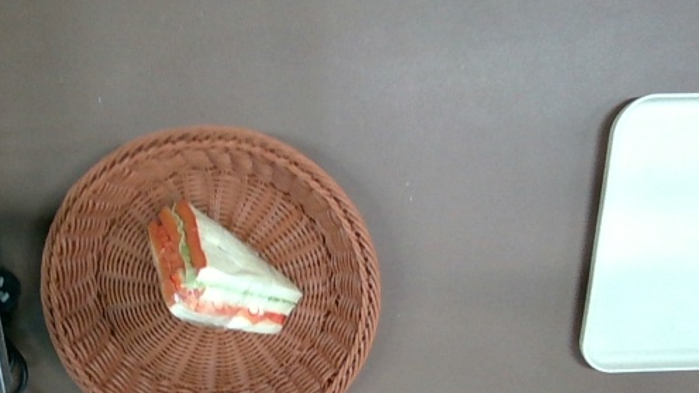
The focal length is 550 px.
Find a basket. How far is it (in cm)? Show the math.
Location: (121, 371)
Edge pixels: (41, 288), (379, 288)
Apparent size = 379 − 41 = 338 px
Actual size ≈ 29.1 cm
Depth = focal length × actual size ÷ apparent size = 550 × 29.1 ÷ 338 = 47.4 cm
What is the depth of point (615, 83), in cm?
47.8
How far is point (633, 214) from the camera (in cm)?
50.7
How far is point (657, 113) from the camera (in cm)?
48.2
